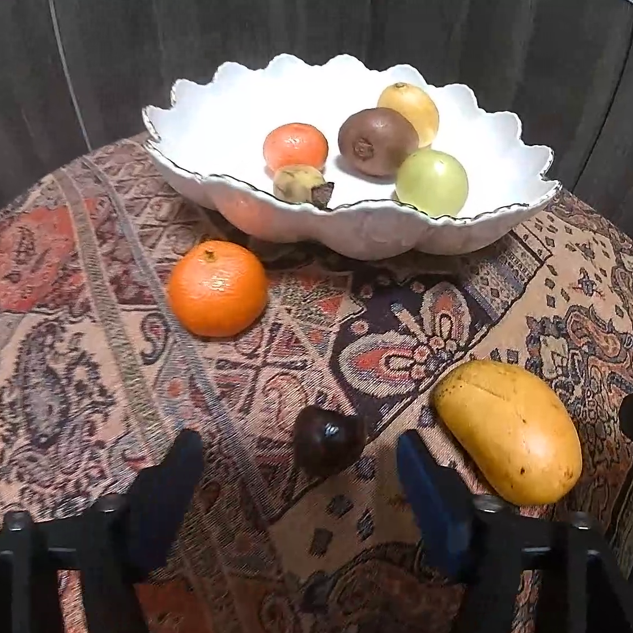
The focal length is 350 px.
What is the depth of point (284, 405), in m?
0.150
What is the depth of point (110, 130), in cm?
31.9
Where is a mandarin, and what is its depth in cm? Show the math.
Location: (219, 285)
Edge pixels: (183, 324), (253, 254)
Apparent span = sqrt((253 - 183)^2 + (324 - 254)^2) = 99 px
True span ≈ 4.5 cm
Depth = focal length * true span / apparent span = 350 * 4.5 / 99 = 15.9 cm
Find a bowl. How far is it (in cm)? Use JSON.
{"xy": [203, 144], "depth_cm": 21.8}
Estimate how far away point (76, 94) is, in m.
0.255
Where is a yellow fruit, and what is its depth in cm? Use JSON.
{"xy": [499, 410], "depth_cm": 11.7}
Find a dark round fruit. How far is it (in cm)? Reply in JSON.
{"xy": [376, 139], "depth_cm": 19.9}
